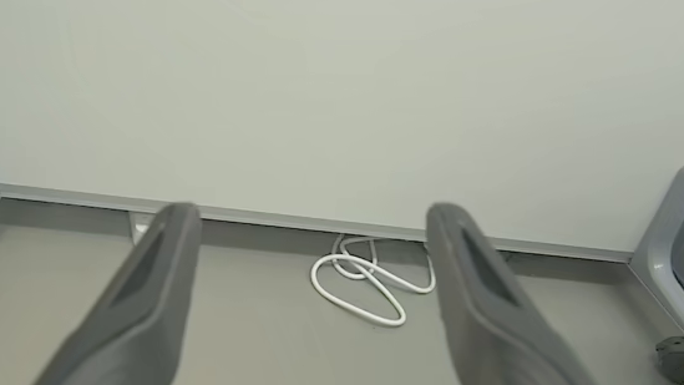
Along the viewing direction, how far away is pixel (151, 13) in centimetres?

66.9

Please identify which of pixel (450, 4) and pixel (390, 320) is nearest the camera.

pixel (450, 4)

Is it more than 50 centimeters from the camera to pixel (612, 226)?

Yes.

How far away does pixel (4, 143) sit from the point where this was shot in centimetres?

74.3

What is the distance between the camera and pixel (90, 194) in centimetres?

79.2

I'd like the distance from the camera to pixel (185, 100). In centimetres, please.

72.9

